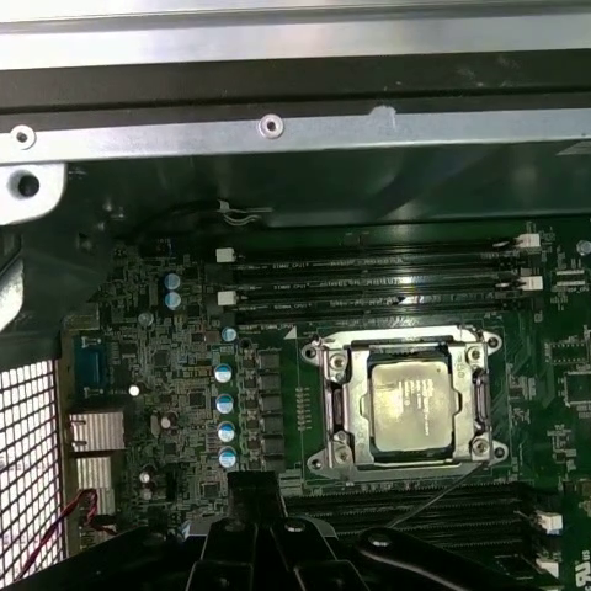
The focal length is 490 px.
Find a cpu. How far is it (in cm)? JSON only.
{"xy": [418, 408], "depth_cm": 23.9}
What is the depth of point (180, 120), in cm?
9.7
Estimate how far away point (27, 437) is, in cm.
17.5
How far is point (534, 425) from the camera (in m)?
0.248
